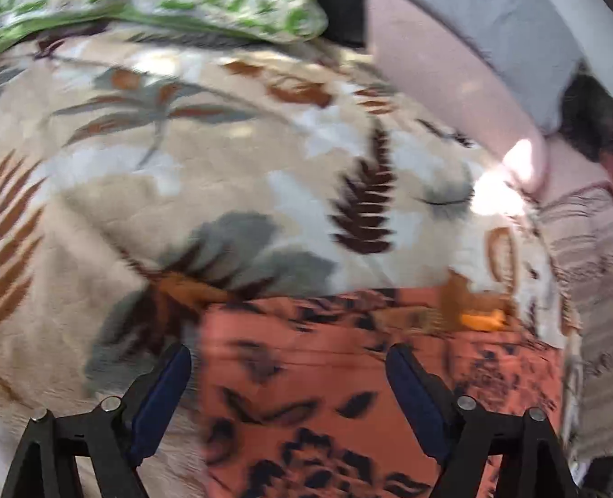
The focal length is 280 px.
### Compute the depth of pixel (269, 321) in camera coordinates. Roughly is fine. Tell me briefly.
The camera sees pixel (269, 321) at a depth of 12 centimeters.

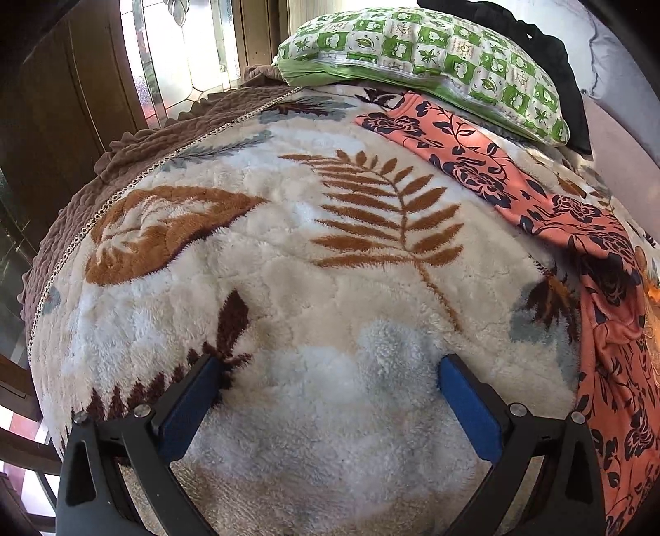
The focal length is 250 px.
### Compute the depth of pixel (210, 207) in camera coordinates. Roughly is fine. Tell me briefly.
The camera sees pixel (210, 207) at a depth of 16 centimeters.

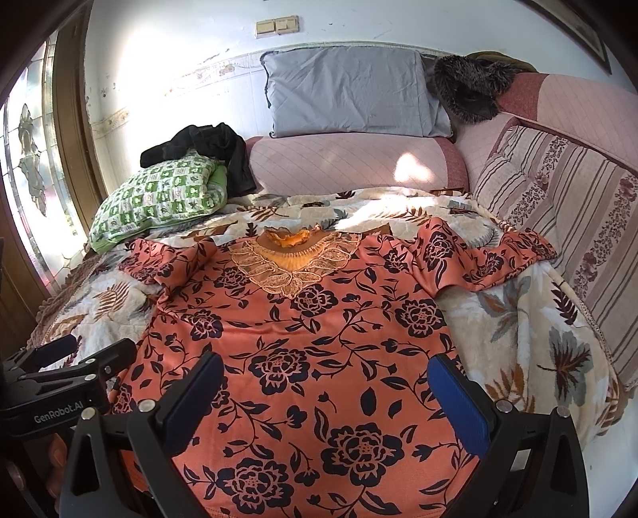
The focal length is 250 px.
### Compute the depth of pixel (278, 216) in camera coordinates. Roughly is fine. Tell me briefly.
The camera sees pixel (278, 216) at a depth of 62 centimeters.

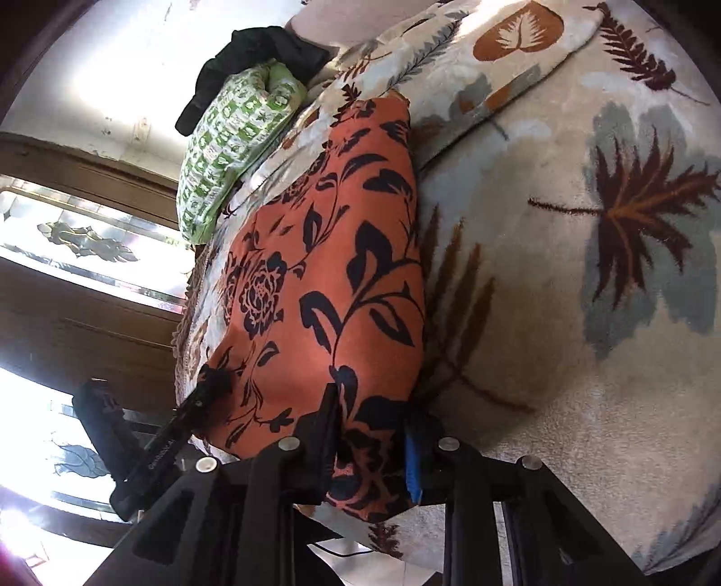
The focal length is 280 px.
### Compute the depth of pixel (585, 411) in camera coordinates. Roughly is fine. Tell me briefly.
The camera sees pixel (585, 411) at a depth of 8 centimeters.

